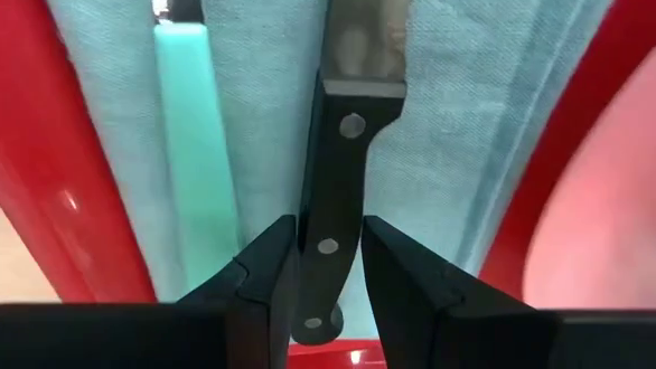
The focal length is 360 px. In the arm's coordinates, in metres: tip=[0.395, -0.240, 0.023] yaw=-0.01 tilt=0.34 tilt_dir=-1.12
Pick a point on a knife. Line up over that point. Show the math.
Knife: pixel (334, 201)
Going straight down, the gripper lands at: (334, 234)
Error right in the picture ≈ -0.002 m
Error up in the picture ≈ 0.018 m
Picture right, in the arm's axes = (cos(yaw), sin(yaw)) = (cos(-0.01), sin(-0.01)) = (1.000, -0.010)
Picture up, in the arm's axes = (-sin(yaw), cos(yaw)) = (0.010, 1.000)
Move = error right × picture right + error up × picture up = -0.002 × (1.000, -0.010) + 0.018 × (0.010, 1.000) = (-0.002, 0.018) m
Target = tip + move = (0.395, -0.240) + (-0.002, 0.018) = (0.393, -0.222) m
Length of the move = √((-0.002)² + 0.018²) = 0.018 m
Lined up before the move (within 0.02 m)? 0.018 < 0.02, so yes
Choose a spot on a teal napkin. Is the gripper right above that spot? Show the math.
Teal napkin: pixel (264, 101)
Going straight down, the gripper lands at: (334, 234)
Error right in the picture ≈ -0.017 m
Error up in the picture ≈ 0.041 m
Picture right, in the arm's axes = (cos(yaw), sin(yaw)) = (cos(-0.01), sin(-0.01)) = (1.000, -0.010)
Picture up, in the arm's axes = (-sin(yaw), cos(yaw)) = (0.010, 1.000)
Move = error right × picture right + error up × picture up = -0.017 × (1.000, -0.010) + 0.041 × (0.010, 1.000) = (-0.017, 0.041) m
Target = tip + move = (0.395, -0.240) + (-0.017, 0.041) = (0.378, -0.199) m
Length of the move = √((-0.017)² + 0.041²) = 0.044 m
Lined up (within 0.02 m)? 0.044 ≥ 0.02, so no
